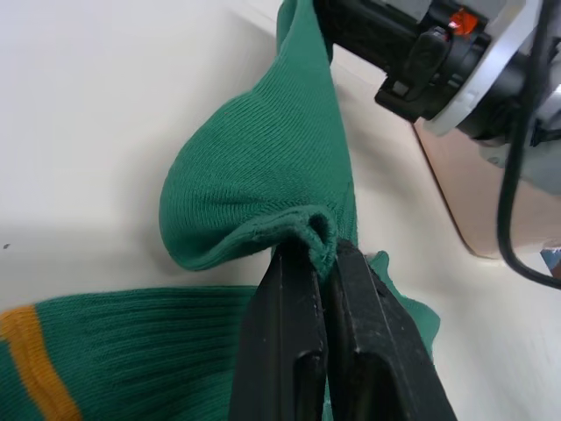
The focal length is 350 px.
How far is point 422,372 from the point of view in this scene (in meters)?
0.056

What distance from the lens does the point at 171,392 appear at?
10.0 cm

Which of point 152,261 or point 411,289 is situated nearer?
point 152,261

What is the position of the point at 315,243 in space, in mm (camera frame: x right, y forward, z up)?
(7, 76, -7)

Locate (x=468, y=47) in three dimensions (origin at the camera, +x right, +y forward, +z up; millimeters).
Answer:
(86, 158, 73)

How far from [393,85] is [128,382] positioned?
179 millimetres

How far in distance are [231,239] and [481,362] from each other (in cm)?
21.6

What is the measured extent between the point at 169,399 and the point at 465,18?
0.192 m

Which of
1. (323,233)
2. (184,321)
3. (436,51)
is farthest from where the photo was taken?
(436,51)

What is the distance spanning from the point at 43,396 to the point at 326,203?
9.1cm

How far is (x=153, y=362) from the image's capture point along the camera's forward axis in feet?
0.325

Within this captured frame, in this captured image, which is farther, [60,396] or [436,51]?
[436,51]

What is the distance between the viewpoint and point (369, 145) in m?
0.264

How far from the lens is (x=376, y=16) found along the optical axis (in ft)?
0.555

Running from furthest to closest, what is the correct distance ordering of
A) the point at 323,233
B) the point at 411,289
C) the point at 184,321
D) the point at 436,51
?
1. the point at 411,289
2. the point at 436,51
3. the point at 184,321
4. the point at 323,233

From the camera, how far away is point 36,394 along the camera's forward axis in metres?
0.084

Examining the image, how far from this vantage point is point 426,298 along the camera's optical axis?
0.216 metres

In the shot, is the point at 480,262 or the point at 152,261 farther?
the point at 480,262

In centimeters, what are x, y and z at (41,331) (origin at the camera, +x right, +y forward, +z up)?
(-6.1, 8.9, -3.2)

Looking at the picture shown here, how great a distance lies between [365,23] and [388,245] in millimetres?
124

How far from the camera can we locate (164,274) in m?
0.111

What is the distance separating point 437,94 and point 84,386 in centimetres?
18.7

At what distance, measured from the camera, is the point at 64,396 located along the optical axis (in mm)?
86
